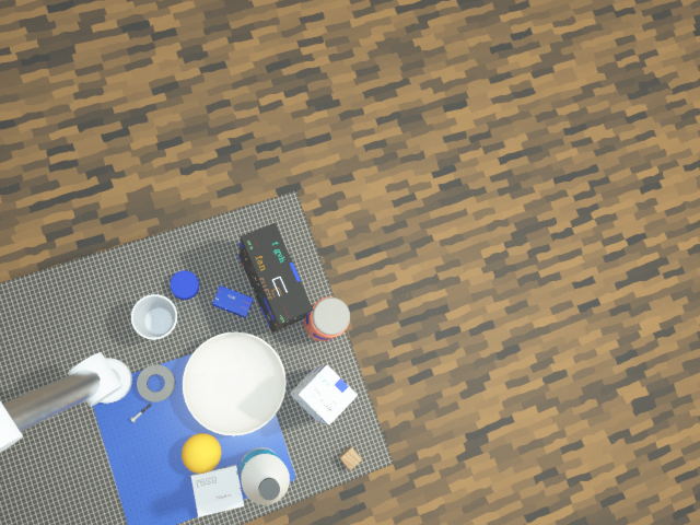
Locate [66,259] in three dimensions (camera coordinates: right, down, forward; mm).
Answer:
(-774, -7, 2074)

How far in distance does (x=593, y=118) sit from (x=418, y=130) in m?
0.57

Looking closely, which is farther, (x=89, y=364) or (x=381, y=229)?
(x=381, y=229)

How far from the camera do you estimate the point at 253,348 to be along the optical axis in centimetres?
140.3

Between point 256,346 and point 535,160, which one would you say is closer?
point 256,346

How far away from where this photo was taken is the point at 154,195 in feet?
7.03

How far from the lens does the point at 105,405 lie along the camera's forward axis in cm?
136.5

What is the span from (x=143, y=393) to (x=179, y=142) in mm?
1007

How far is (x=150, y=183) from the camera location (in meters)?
2.15

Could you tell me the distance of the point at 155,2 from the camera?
223.4cm

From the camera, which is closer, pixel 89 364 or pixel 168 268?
pixel 89 364

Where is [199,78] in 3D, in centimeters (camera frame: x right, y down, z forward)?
(-43.8, -53.7, 221.7)

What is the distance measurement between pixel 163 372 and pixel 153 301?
0.13 meters

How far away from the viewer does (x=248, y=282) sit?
4.729ft

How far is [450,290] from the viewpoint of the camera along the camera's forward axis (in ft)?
7.33

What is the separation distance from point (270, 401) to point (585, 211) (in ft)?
4.44

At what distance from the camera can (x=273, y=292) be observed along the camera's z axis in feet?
4.10
